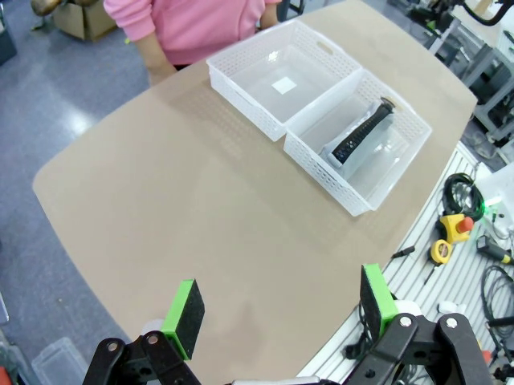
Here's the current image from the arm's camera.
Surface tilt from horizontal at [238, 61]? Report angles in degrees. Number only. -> 79
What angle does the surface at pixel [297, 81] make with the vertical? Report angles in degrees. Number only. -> 90
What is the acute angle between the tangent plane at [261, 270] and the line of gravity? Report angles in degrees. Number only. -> 90
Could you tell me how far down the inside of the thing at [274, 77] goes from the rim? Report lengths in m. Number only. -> 0.07
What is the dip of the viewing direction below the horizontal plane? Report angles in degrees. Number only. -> 66
